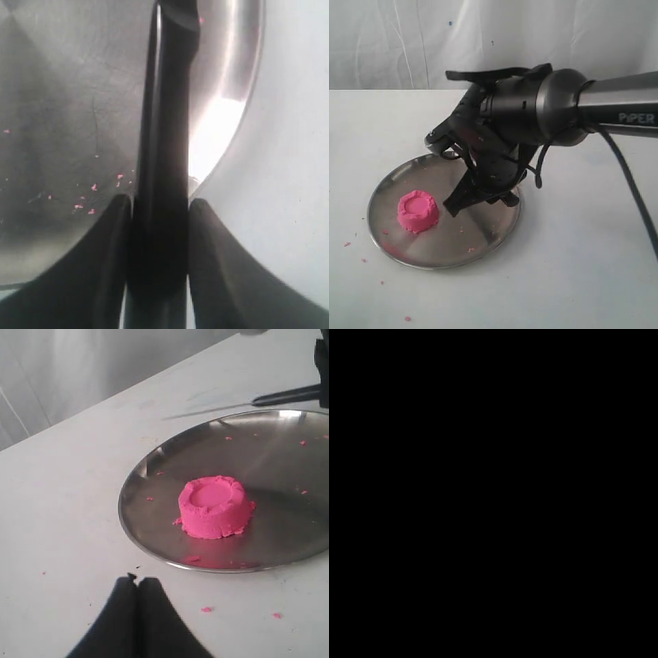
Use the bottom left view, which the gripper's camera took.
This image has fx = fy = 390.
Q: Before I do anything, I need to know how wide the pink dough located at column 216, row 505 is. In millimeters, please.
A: 68 millimeters
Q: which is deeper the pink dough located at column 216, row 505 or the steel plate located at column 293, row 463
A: the steel plate
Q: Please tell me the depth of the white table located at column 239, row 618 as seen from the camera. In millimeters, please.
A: 283 millimeters
